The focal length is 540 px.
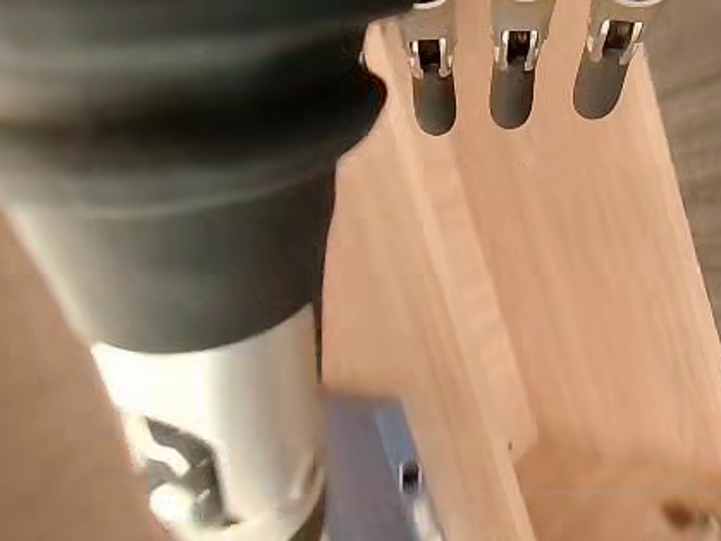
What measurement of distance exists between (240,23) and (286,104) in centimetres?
1.0

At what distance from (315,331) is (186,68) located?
0.049 metres

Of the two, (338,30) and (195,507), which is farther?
(195,507)

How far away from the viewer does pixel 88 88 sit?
0.054 m

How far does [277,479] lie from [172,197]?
0.186 feet

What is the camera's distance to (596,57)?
147 millimetres

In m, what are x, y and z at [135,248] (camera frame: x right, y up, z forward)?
(-0.027, 0.003, 0.067)

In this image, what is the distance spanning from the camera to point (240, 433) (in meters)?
0.085

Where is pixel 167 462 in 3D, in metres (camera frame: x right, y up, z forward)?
(-0.030, -0.030, 0.087)

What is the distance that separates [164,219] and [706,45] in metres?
0.870

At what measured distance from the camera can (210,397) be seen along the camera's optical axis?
0.080m

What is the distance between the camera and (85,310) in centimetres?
7.5

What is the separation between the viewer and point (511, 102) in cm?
17.6

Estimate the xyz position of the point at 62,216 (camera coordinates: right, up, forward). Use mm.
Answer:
(-33, 6, 63)

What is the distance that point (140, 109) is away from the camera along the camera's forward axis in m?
0.056

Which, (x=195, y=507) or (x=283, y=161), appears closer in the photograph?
(x=283, y=161)

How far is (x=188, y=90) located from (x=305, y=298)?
36mm

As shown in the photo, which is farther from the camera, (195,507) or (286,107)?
(195,507)

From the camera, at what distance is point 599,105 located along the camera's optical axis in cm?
16.9

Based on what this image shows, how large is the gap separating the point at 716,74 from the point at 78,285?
87.0 cm

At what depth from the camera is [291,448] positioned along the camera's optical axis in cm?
9.3
